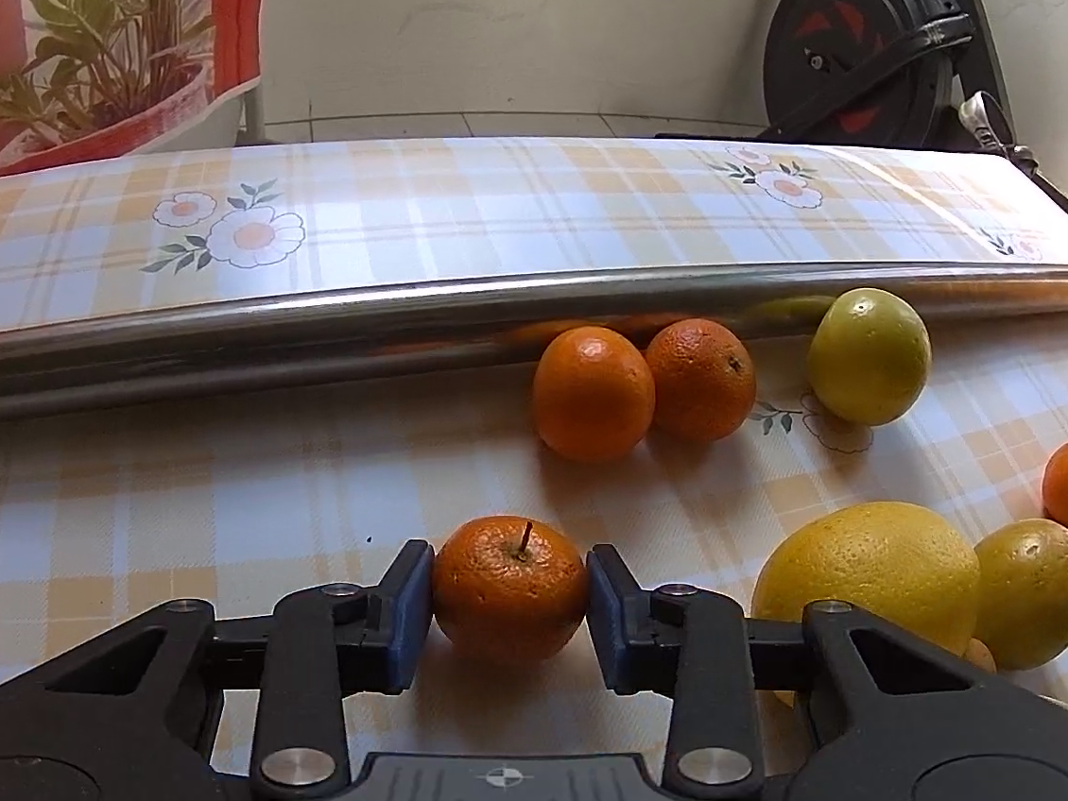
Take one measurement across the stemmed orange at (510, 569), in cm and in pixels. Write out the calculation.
True size ≈ 3.2 cm
Edge pixels: (507, 666), (513, 515)
Size in pixels = sqrt((513 - 507)^2 + (666 - 515)^2) = 151 px
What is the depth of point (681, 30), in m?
1.31
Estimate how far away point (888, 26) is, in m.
0.94
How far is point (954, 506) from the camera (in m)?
0.22
